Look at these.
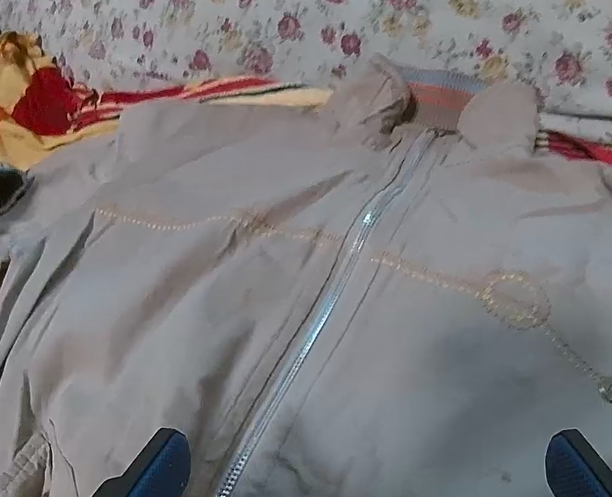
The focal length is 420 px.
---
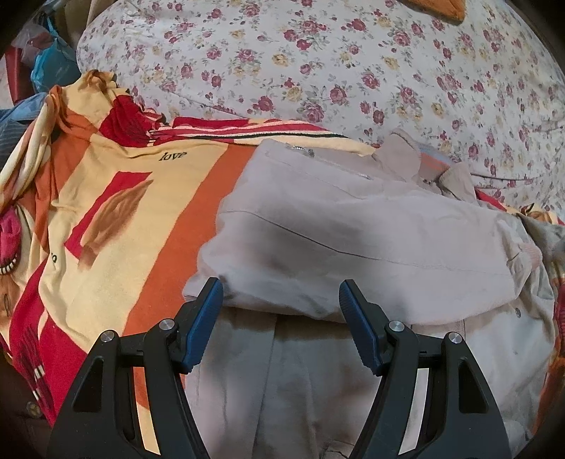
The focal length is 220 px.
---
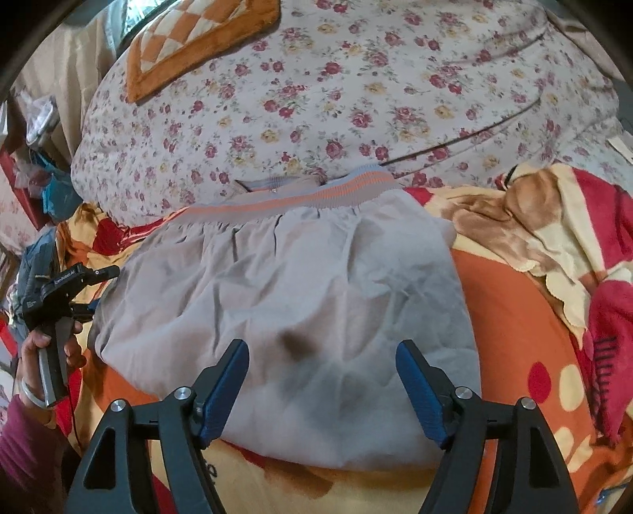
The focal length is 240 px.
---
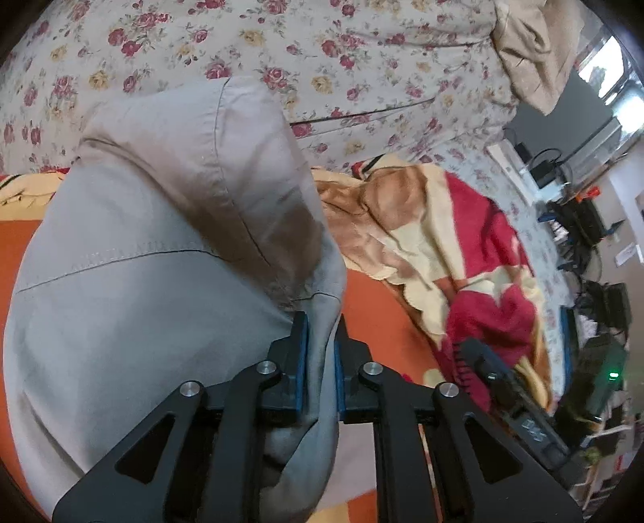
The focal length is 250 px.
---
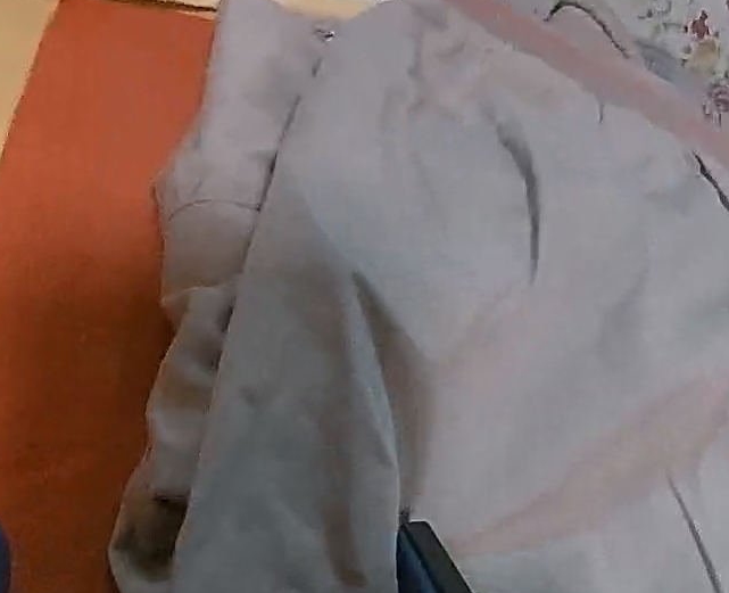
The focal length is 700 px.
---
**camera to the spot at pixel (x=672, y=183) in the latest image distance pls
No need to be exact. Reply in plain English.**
Depth: 239 mm.

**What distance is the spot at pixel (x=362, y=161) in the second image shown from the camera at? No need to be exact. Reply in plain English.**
That's 259 mm.

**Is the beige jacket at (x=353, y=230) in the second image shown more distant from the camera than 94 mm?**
Yes.

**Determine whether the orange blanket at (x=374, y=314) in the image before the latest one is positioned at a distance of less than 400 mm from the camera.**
Yes.

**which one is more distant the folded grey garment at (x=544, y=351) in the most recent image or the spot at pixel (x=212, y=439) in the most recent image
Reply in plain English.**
I'd go with the folded grey garment at (x=544, y=351) in the most recent image.

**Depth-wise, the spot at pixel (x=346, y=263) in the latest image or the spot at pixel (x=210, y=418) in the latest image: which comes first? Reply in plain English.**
The spot at pixel (x=210, y=418) in the latest image is in front.

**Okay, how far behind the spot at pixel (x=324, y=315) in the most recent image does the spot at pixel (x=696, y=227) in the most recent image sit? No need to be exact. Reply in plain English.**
by 90 mm

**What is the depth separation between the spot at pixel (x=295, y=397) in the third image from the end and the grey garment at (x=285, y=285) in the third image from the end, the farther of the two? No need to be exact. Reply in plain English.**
Close to 46 mm.

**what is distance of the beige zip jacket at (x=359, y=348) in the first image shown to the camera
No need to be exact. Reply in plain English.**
The depth is 179 mm.

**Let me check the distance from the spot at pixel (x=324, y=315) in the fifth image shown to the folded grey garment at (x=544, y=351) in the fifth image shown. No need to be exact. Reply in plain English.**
Somewhere around 51 mm.

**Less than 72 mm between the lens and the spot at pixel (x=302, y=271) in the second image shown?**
No.

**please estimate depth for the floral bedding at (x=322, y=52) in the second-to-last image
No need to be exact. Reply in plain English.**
219 mm from the camera.

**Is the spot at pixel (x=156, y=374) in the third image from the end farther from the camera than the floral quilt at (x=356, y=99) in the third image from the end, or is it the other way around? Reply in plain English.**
I think the floral quilt at (x=356, y=99) in the third image from the end.

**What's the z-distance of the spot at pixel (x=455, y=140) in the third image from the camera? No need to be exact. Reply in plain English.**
The spot at pixel (x=455, y=140) in the third image sits about 259 mm away.

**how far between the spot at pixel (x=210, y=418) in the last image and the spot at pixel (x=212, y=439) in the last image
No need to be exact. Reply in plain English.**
Approximately 4 mm.

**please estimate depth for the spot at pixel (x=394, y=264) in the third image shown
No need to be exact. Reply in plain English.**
About 180 mm from the camera.

